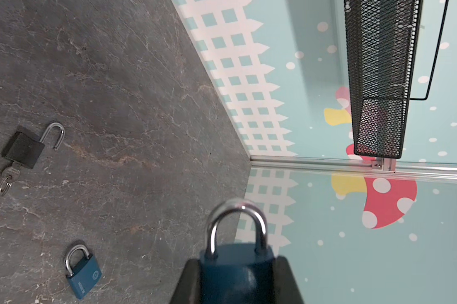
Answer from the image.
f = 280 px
Tell me the actual length of the smaller blue padlock seen at x=84, y=275. (Unit: centimeters) Round it. 6
Depth of the smaller blue padlock seen at x=84, y=275 from the viewer? (Unit: centimeters) Round it. 36
